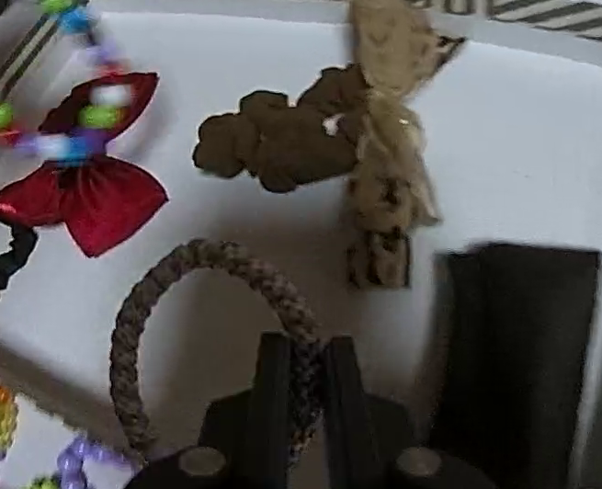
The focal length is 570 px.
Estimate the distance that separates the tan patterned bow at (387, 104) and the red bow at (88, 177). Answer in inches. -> 5
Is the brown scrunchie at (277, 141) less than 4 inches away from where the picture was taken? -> no
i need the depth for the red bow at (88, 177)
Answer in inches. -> 10
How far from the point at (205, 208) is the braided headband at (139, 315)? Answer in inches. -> 4
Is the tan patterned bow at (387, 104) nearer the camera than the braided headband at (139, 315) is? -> no
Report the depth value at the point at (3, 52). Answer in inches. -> 14
